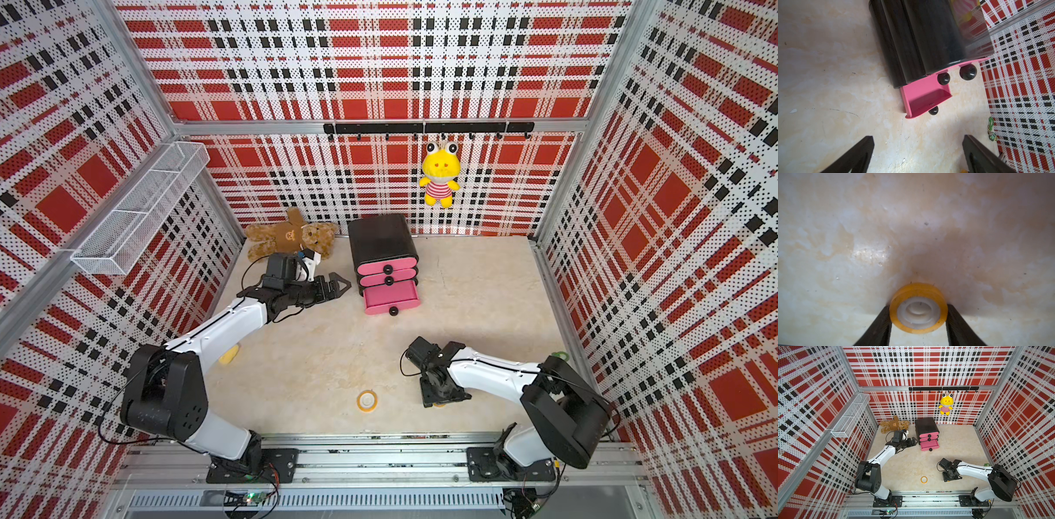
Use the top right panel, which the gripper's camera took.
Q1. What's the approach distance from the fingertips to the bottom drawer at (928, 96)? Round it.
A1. Roughly 0.18 m.

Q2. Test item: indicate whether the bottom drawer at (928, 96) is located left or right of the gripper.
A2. Right.

